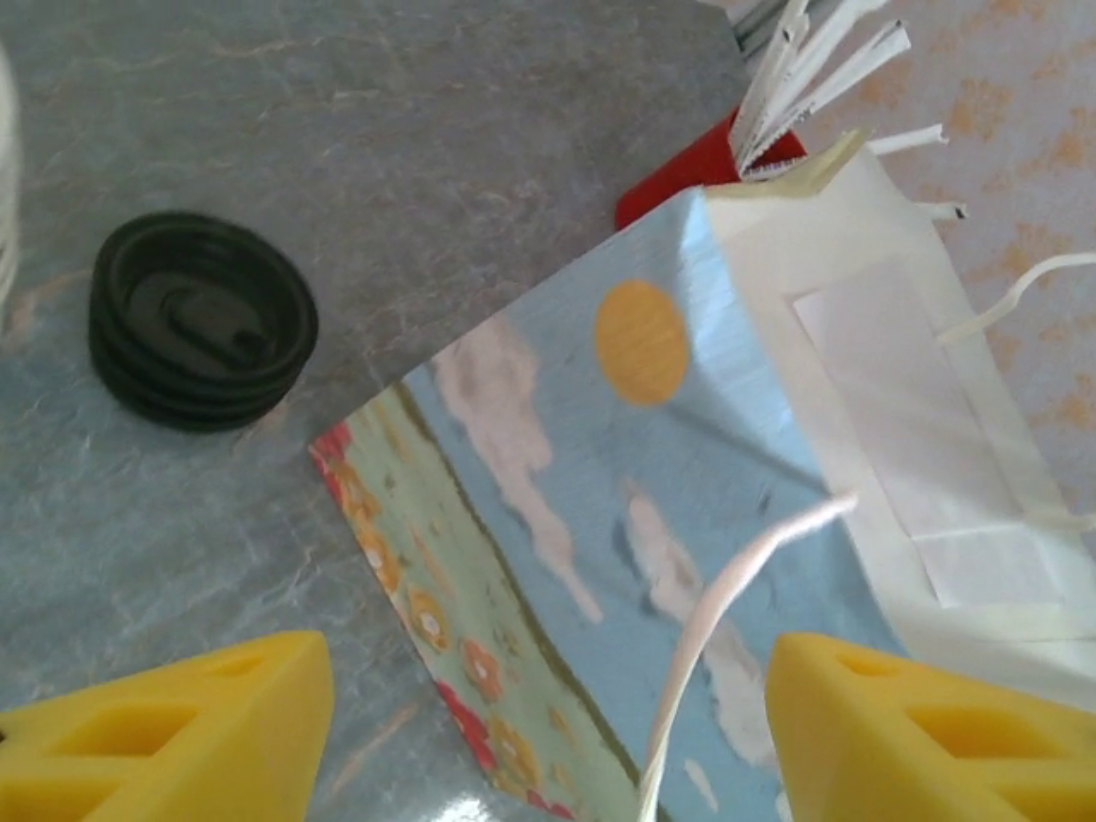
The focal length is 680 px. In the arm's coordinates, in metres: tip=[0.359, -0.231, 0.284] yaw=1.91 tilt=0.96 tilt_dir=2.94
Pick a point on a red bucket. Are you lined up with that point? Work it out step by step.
Red bucket: pixel (706, 163)
Where the gripper would land if lowered vertically: (203, 648)
Gap right in the image ≈ 0.250 m
Gap up in the image ≈ 0.305 m
Image right, in the arm's axes = (cos(yaw), sin(yaw)) = (cos(1.91), sin(1.91)) = (-0.333, 0.943)
Image up, in the arm's axes = (-sin(yaw), cos(yaw)) = (-0.943, -0.333)
Move = gap right × image right + gap up × image up = 0.250 × (-0.333, 0.943) + 0.305 × (-0.943, -0.333) = (-0.371, 0.134) m
New position = tip + move = (0.359, -0.231) + (-0.371, 0.134) = (-0.012, -0.097) m
Length of the move = √((-0.371)² + 0.134²) = 0.394 m
Lined up (within 0.02 m)? 0.394 ≥ 0.02, so no
